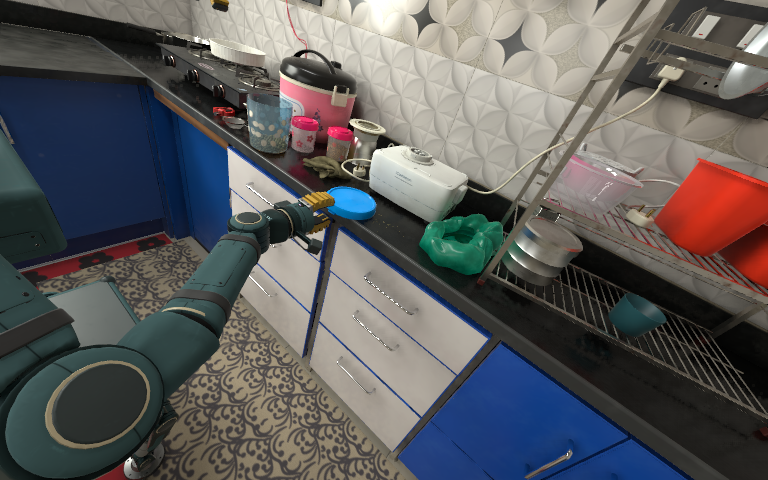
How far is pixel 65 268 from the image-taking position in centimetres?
125.8

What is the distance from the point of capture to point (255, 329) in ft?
4.188

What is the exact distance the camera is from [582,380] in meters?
0.489

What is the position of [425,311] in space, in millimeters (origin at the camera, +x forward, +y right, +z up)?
(643, 97, -167)

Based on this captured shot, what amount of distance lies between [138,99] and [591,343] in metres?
1.750

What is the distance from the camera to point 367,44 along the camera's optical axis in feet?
3.293

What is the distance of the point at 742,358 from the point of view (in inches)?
26.99

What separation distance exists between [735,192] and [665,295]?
43.2 cm

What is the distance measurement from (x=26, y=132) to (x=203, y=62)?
0.642 meters

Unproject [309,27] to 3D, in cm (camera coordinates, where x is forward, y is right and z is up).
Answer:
(112.6, -30.5, 87.0)

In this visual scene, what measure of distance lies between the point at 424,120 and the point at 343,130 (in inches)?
11.41

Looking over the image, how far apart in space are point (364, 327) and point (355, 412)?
47.9 centimetres

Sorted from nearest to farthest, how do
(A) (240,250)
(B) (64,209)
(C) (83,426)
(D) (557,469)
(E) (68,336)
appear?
(C) (83,426) < (E) (68,336) < (A) (240,250) < (D) (557,469) < (B) (64,209)

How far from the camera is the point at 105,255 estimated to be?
136.7 centimetres

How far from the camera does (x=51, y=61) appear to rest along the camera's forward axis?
0.956m

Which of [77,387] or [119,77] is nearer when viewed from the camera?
[77,387]

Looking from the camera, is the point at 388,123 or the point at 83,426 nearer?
the point at 83,426

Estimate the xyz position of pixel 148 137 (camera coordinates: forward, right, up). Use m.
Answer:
(1.243, -1.065, 0.463)

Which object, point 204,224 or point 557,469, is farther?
point 204,224

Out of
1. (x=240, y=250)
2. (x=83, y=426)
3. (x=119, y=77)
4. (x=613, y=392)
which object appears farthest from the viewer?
(x=119, y=77)

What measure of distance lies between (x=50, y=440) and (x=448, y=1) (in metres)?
1.125

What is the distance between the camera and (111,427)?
20.7 cm

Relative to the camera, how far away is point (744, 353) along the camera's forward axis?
68.3 centimetres
